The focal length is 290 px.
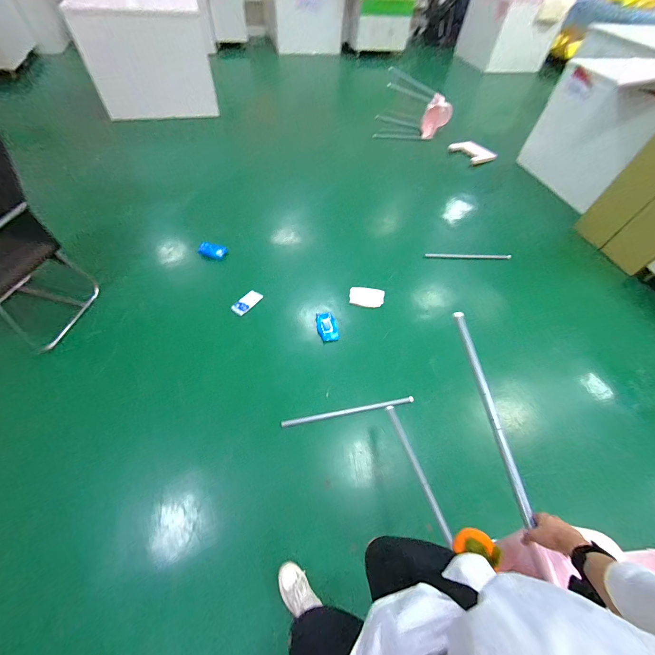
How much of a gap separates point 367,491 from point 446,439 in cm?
58.5

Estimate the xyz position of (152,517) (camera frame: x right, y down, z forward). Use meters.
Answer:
(-0.760, 0.823, 1.268)

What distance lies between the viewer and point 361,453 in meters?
1.526

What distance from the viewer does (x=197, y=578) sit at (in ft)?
4.167

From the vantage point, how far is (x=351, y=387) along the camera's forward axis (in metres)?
1.842

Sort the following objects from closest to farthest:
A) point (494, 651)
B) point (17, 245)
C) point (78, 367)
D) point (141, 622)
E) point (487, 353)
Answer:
point (494, 651) < point (141, 622) < point (17, 245) < point (78, 367) < point (487, 353)

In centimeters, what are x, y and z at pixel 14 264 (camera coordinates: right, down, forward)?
(-161.8, -32.3, 150.9)

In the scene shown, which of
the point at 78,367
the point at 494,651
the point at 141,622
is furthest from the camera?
the point at 78,367

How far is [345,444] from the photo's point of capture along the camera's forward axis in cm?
154.6

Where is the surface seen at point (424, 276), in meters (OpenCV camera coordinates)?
(0.724, -0.380, 2.177)

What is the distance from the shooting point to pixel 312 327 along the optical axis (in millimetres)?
1989

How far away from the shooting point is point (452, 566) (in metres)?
0.489

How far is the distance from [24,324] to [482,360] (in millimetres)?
2887

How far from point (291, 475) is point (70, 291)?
5.677ft

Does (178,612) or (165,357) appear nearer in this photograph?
(178,612)

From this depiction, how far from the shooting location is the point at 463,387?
163.0 centimetres

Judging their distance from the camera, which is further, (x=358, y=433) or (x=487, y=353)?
(x=487, y=353)

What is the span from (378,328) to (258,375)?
2.761 feet

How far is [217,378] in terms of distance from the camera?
1.707 m

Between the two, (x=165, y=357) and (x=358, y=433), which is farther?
(x=165, y=357)

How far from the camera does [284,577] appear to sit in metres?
1.182

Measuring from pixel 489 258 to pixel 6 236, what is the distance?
2928 millimetres

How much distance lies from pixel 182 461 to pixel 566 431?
2203mm
